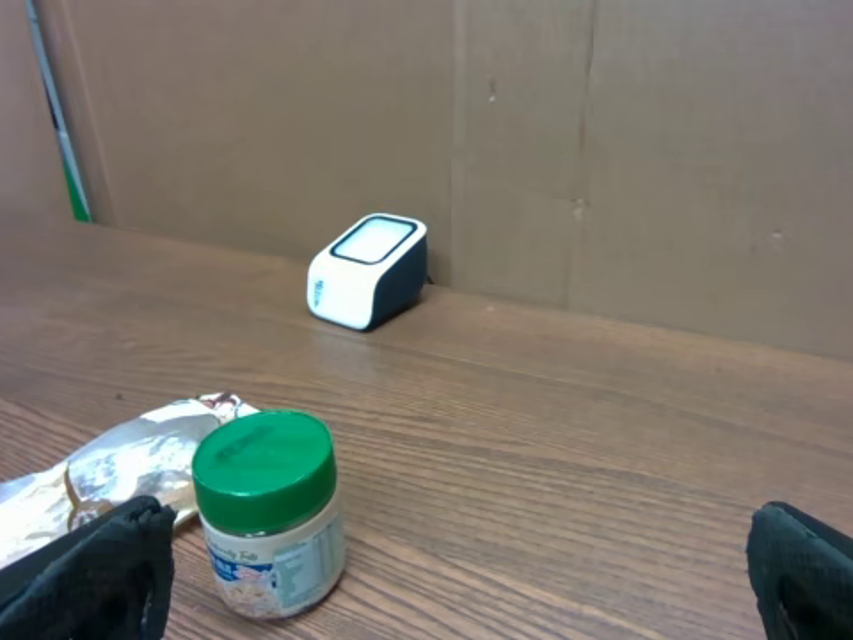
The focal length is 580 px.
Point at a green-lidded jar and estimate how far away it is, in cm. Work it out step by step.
Position in the image: (263, 468)
Opposite edges: (203, 524), (339, 504)
Size in pixels = √((339 - 203)² + (524 - 504)²) = 137 px
Actual size ≈ 6.1 cm
Depth = focal length · actual size / size in pixels = 580 · 6.1 / 137 = 25.8 cm
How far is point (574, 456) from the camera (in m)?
0.410
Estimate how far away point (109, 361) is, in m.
0.519
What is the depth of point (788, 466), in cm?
40.5
